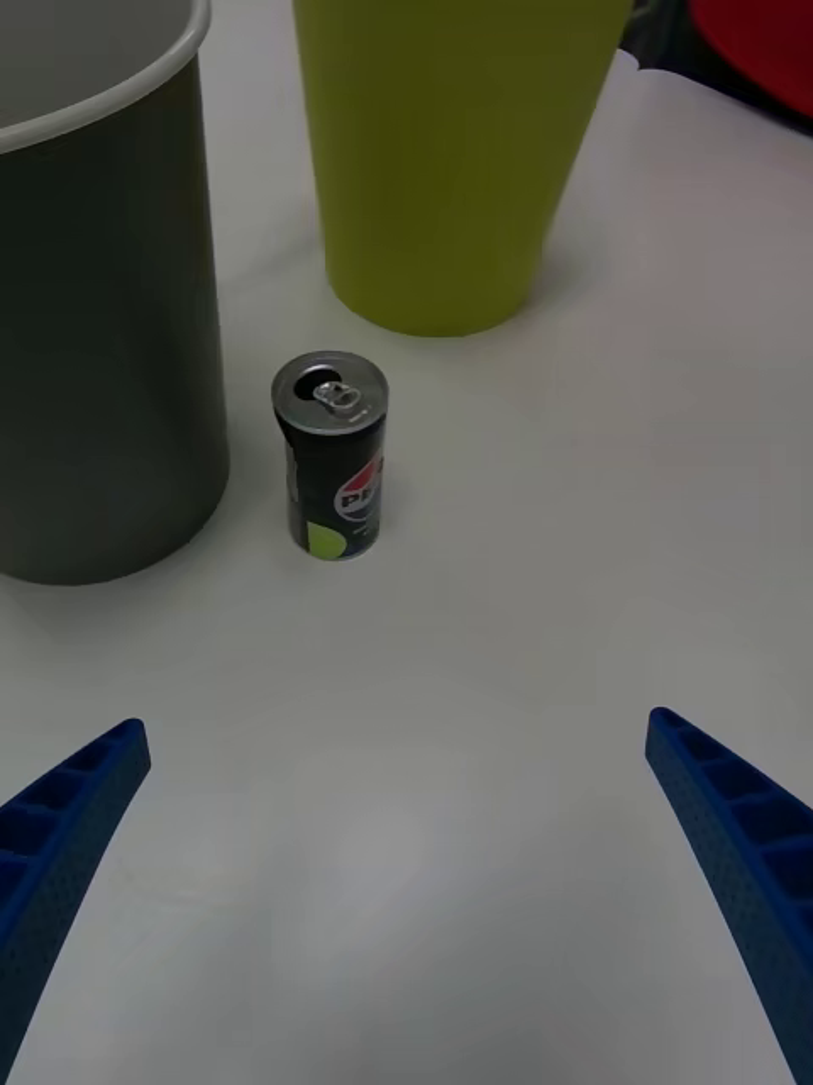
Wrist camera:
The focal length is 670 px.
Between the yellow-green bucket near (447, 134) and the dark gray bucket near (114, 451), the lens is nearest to the dark gray bucket.
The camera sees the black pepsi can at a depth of 0.29 m.
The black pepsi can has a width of 0.04 m.
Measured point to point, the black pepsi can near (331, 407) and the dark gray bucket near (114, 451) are 0.09 m apart.
